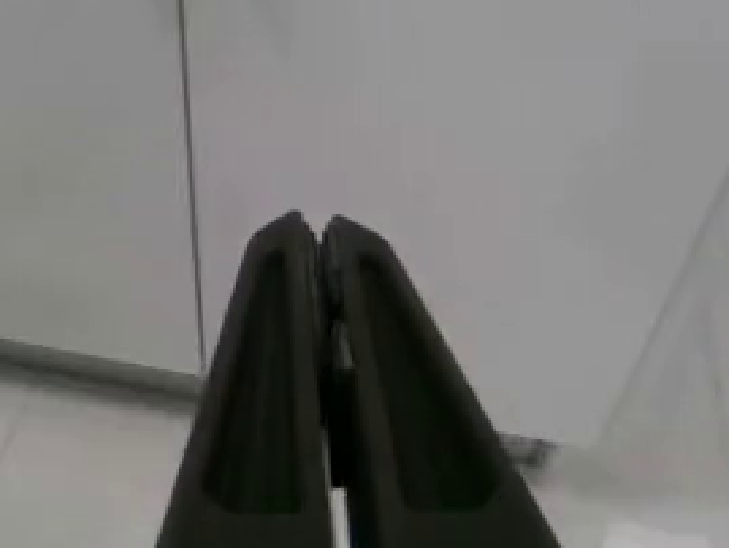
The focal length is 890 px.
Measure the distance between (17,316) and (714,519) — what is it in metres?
0.725

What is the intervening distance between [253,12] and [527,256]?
28.3cm

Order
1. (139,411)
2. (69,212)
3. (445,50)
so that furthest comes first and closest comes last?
(139,411) > (69,212) > (445,50)

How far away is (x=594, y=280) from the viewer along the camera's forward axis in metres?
0.720

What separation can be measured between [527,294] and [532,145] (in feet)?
0.475

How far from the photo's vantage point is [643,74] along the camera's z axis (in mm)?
594

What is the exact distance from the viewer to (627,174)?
648 mm

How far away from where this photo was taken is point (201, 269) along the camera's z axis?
30.91 inches

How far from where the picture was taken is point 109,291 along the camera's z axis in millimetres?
826

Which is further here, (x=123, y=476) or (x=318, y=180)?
(x=123, y=476)

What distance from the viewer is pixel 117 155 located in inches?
27.85

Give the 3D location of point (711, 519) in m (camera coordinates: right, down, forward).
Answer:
(0.337, 0.242, 0.924)

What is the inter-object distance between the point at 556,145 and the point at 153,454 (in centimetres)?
54.3

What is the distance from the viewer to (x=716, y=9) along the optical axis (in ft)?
1.833

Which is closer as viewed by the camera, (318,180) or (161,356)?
(318,180)

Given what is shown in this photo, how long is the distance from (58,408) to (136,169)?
1.229ft

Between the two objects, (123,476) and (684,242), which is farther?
(123,476)

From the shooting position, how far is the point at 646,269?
0.704m

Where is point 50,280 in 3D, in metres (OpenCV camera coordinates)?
(-0.304, 0.007, 0.828)

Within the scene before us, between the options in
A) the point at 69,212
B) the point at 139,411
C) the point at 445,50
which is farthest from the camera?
the point at 139,411

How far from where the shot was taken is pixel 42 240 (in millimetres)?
790

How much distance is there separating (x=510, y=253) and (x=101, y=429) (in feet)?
1.638

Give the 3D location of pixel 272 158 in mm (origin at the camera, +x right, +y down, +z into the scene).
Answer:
(-74, -89, 686)
